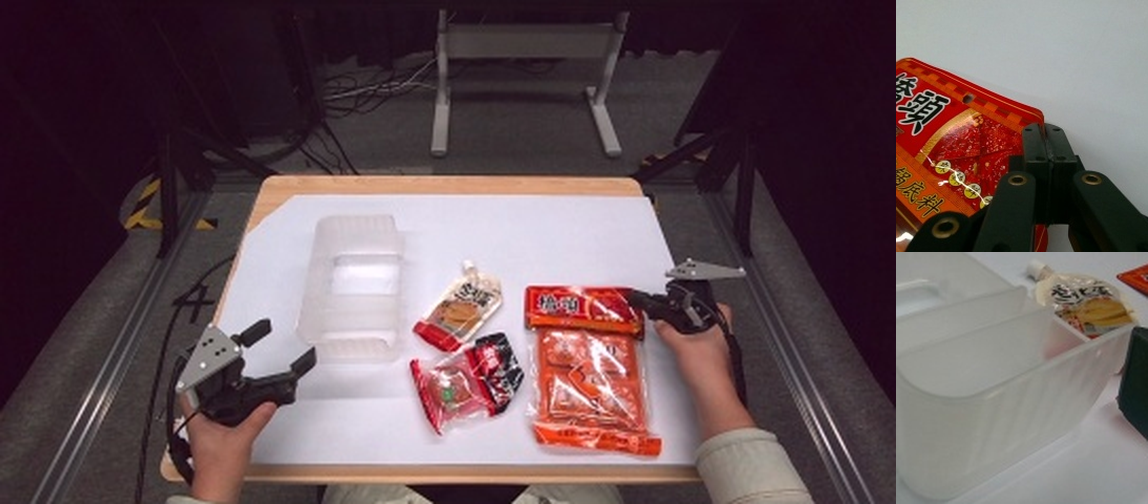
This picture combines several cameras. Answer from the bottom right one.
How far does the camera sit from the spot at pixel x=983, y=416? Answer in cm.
13.8 centimetres.
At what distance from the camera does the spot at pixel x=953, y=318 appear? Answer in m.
0.225 metres.
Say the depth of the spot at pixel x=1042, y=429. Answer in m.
0.199 metres.
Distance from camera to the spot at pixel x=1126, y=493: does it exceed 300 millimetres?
No.
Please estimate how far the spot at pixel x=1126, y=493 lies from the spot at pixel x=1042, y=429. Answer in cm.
6.6 centimetres.
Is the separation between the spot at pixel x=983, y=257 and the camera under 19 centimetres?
No.
